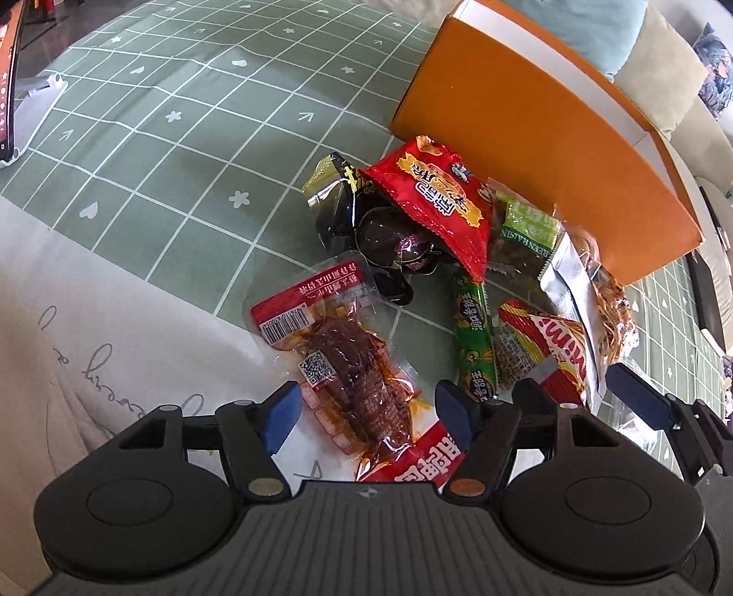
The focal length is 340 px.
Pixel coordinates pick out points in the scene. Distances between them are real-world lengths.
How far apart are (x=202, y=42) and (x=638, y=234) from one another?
464mm

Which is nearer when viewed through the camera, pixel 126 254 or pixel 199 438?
pixel 199 438

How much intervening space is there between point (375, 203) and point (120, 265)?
6.11 inches

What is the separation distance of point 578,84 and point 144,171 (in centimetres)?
46.4

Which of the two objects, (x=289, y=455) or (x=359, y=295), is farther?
(x=359, y=295)

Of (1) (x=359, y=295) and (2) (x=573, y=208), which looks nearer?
(1) (x=359, y=295)

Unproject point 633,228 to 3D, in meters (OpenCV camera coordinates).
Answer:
(0.232, -0.069, 0.227)

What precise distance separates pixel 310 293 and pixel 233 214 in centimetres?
7.2

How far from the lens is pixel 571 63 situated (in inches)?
10.85

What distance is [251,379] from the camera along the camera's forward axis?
0.165 meters

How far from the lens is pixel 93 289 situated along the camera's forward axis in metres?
0.150

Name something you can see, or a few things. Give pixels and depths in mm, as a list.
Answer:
- meat pack (353, 367): 168 mm
- box (527, 138): 207 mm

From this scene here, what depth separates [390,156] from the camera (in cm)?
19.2

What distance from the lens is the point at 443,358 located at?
20.1cm

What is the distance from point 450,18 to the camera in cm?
15.2

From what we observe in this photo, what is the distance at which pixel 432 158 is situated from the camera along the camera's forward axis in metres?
0.216

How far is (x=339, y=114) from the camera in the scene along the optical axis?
0.820 feet

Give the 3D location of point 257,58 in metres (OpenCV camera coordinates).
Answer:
(-0.106, -0.238, 0.253)
